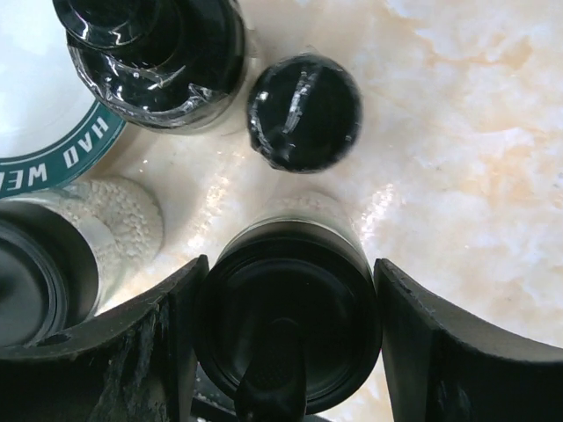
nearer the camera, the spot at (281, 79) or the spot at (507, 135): The spot at (281, 79)
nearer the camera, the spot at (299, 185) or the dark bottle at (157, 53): The dark bottle at (157, 53)
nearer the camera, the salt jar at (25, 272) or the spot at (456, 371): The spot at (456, 371)
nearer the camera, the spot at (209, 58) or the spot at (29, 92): The spot at (209, 58)
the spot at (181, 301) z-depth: 4 in
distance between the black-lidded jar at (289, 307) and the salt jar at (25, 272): 4 in
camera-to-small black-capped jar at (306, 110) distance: 5 in
